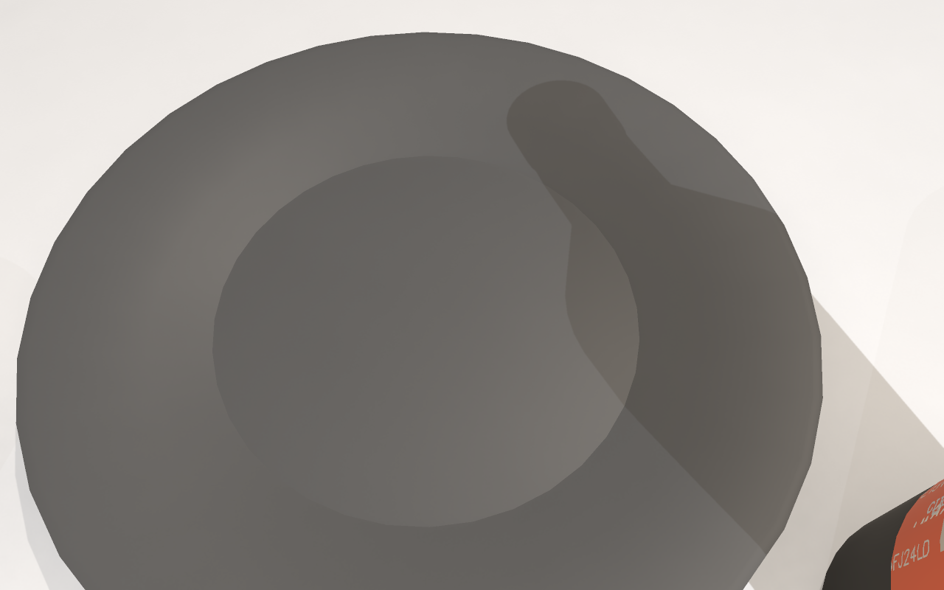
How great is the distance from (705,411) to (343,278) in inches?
4.98

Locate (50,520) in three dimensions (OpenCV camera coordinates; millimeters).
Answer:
(-111, 59, 195)

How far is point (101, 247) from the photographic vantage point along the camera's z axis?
0.246 meters

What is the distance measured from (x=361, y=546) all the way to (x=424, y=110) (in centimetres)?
16.6

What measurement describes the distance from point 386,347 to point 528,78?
12.5 cm

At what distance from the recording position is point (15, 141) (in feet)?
0.961

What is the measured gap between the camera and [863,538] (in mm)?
198

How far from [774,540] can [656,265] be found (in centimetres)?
9.9

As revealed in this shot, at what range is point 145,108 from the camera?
304 mm

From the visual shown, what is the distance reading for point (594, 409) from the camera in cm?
23.1

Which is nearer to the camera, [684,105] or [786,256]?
[786,256]

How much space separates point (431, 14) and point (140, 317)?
0.623ft

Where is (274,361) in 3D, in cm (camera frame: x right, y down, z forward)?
(-6.4, 2.2, 23.8)

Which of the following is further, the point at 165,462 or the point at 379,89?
the point at 379,89

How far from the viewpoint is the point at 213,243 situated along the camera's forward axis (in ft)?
0.851

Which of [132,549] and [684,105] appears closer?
[132,549]

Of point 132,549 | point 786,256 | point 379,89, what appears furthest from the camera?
point 379,89

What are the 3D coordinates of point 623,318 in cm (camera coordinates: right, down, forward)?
(5.1, 0.8, 24.9)

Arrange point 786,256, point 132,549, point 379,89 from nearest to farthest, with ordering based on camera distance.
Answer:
point 132,549 < point 786,256 < point 379,89

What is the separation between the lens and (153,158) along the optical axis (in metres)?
0.265

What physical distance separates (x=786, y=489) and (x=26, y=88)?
32.4cm

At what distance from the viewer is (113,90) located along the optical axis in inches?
12.16

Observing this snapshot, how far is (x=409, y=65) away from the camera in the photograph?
0.970 ft
